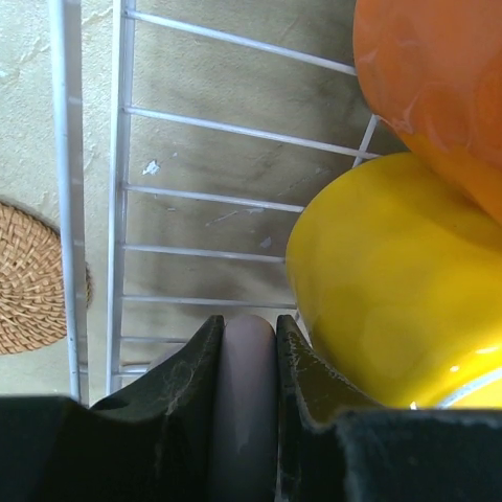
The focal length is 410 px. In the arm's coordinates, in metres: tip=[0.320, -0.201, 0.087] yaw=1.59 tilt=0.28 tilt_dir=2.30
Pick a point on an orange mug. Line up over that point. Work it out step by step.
Orange mug: pixel (486, 86)
Spot straight below the gripper: (226, 216)
Offset right in the image: about 0.041 m
Offset up in the image: about 0.089 m
Image right, in the arm's axes = (cos(yaw), sin(yaw)) = (cos(1.59), sin(1.59)) = (-0.019, 1.000)
Image up, in the arm's axes = (-sin(yaw), cos(yaw)) = (-1.000, -0.019)
Move = offset right * image right + offset up * image up = 0.041 * (-0.019, 1.000) + 0.089 * (-1.000, -0.019) = (-0.090, 0.039) m
Goal = tip + move = (0.320, -0.201) + (-0.090, 0.039) = (0.230, -0.162) m
Distance to move = sqrt((-0.090)^2 + 0.039^2) = 0.098 m
Lined up before the move (within 0.02 m)? 0.098 >= 0.02, so no
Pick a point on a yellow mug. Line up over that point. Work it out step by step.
Yellow mug: pixel (424, 300)
Spot straight below the gripper: (226, 216)
Offset right in the image: about 0.035 m
Offset up in the image: about 0.042 m, after correcting for the viewing angle (in raw pixels, the point is below the landing spot)
Image right, in the arm's axes = (cos(yaw), sin(yaw)) = (cos(1.59), sin(1.59)) = (-0.019, 1.000)
Image up, in the arm's axes = (-sin(yaw), cos(yaw)) = (-1.000, -0.019)
Move = offset right * image right + offset up * image up = 0.035 * (-0.019, 1.000) + 0.042 * (-1.000, -0.019) = (-0.043, 0.034) m
Goal = tip + move = (0.320, -0.201) + (-0.043, 0.034) = (0.277, -0.167) m
Distance to move = sqrt((-0.043)^2 + 0.034^2) = 0.055 m
Lined up before the move (within 0.02 m)? 0.055 >= 0.02, so no
